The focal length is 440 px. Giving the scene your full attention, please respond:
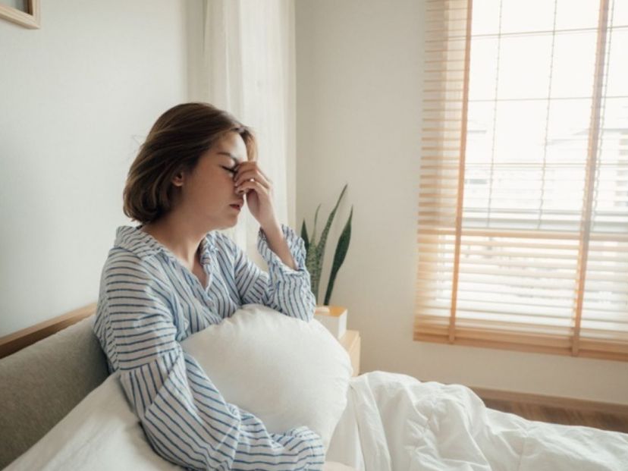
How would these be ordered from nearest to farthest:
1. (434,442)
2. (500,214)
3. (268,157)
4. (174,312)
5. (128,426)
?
(128,426) < (174,312) < (434,442) < (268,157) < (500,214)

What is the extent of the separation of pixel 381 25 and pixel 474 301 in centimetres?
168

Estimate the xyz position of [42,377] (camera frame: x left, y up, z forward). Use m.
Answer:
(0.51, -0.26, 0.83)

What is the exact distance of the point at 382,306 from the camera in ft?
9.01

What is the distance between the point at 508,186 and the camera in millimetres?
2453

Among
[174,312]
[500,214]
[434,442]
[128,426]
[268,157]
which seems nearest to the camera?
[128,426]

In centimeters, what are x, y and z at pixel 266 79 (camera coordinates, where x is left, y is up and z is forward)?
(22, 72, 204)

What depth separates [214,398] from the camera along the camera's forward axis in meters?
0.82

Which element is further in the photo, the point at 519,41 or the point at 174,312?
the point at 519,41

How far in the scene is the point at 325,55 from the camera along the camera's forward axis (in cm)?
267

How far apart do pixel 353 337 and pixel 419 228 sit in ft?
2.54

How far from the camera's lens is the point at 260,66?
1967mm

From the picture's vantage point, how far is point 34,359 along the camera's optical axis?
0.85 meters

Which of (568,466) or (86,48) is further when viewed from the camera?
(86,48)

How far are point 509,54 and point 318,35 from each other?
108 centimetres

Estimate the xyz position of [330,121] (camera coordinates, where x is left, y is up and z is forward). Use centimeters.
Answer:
(-10, 69, 271)

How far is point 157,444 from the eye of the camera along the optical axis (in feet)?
2.55

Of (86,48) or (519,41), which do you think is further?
(519,41)

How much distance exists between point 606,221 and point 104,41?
8.07 feet

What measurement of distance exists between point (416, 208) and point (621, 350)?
133 cm

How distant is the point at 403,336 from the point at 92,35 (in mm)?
2239

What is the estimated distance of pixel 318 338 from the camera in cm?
112

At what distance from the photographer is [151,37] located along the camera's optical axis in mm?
1521
